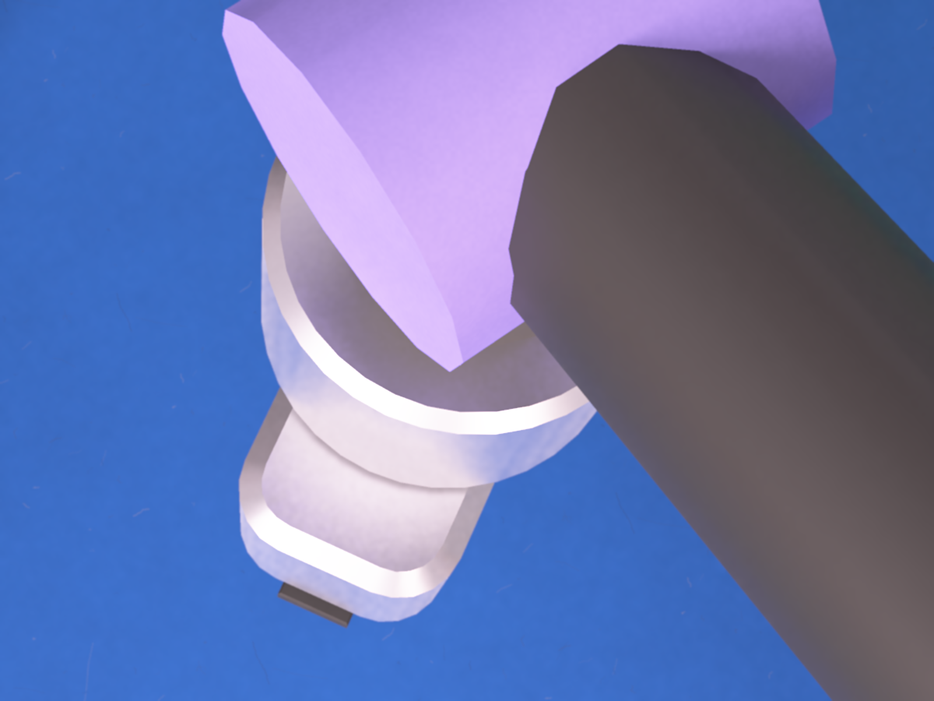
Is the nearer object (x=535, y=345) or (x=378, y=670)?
(x=535, y=345)

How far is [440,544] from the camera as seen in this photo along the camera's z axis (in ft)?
1.312

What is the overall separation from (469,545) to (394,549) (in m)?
0.949

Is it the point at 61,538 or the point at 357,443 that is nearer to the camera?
the point at 357,443

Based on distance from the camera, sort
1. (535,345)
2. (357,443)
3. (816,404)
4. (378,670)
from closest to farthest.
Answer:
(816,404) < (535,345) < (357,443) < (378,670)

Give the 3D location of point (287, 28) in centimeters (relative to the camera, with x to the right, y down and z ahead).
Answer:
(-2.3, -4.0, 26.1)

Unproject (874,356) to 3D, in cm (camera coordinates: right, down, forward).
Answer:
(4.6, 0.1, 23.5)

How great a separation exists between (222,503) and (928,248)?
503mm

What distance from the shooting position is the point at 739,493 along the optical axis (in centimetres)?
24.0

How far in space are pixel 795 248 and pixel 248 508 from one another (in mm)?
182

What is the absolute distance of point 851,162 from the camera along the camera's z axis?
142.5 cm

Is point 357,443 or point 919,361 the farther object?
point 357,443

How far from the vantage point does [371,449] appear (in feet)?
1.245

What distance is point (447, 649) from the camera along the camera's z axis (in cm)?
132.3

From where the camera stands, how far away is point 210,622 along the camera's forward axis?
1.326 metres

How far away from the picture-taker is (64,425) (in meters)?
1.363

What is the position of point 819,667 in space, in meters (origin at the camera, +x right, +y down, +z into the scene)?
(0.040, 0.036, 0.238)

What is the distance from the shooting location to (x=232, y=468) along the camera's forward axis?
53.40 inches

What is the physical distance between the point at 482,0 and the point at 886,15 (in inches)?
49.20

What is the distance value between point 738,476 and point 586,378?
0.028 metres

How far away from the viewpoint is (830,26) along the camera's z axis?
57.29 inches

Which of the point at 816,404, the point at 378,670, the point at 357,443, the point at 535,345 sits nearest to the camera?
the point at 816,404

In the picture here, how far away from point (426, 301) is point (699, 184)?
0.042 meters
